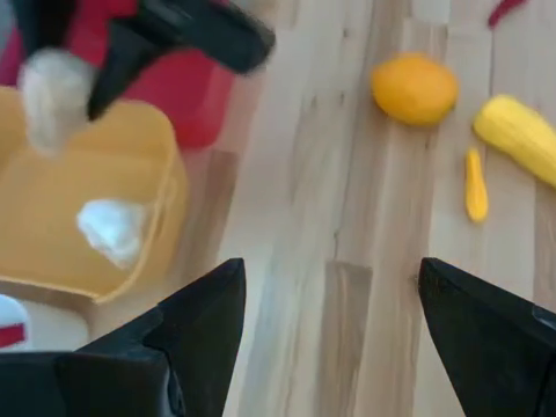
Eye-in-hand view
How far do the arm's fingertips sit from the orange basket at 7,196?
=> 362 millimetres
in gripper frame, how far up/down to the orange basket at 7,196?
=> 47 millimetres down
